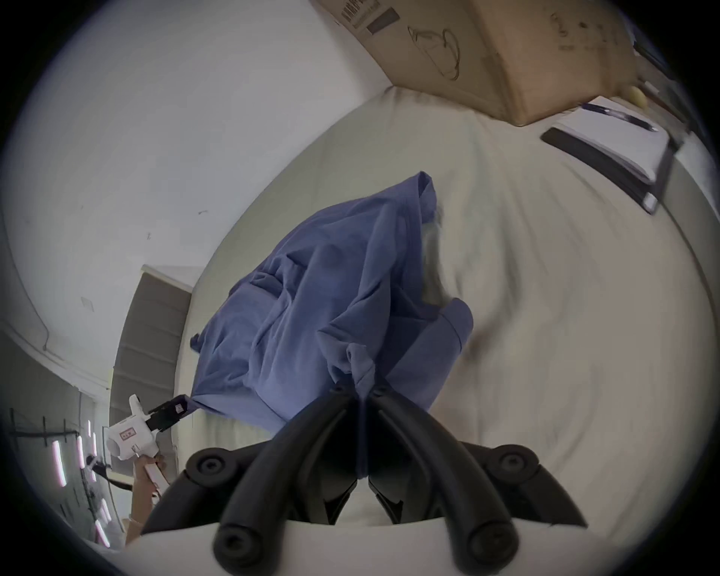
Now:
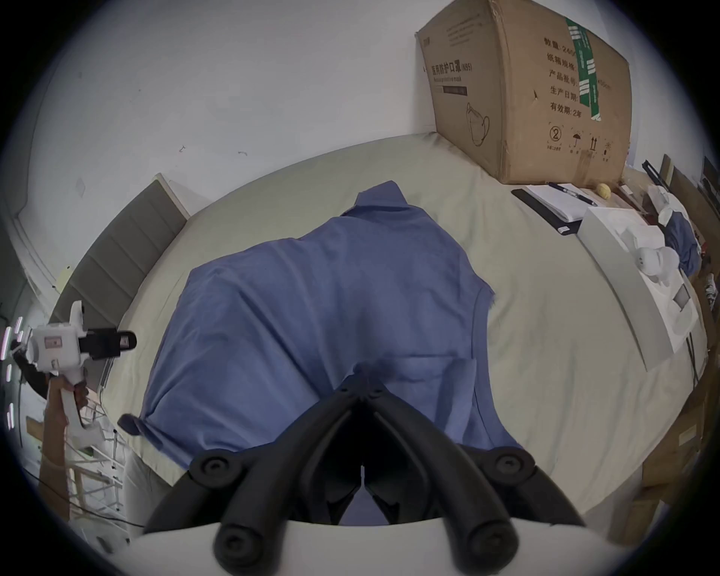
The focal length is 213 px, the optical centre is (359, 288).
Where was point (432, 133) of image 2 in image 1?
[388, 90]
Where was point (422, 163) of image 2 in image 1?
[388, 138]
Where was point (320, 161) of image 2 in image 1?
[278, 184]
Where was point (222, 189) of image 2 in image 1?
[207, 252]
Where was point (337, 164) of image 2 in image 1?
[292, 184]
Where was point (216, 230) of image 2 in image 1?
[209, 313]
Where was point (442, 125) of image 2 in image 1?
[394, 74]
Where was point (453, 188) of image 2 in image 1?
[448, 167]
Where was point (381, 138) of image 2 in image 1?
[334, 122]
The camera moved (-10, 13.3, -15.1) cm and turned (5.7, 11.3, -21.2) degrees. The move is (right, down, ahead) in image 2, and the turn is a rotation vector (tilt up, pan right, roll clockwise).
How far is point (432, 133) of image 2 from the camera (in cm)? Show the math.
Same point in image 1: (388, 90)
Lens distortion: too large to triangulate
Depth by eye ~ 73.7 cm
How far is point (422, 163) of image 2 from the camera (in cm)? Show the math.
Same point in image 1: (388, 138)
Lens distortion: too large to triangulate
Depth by eye ~ 52.0 cm
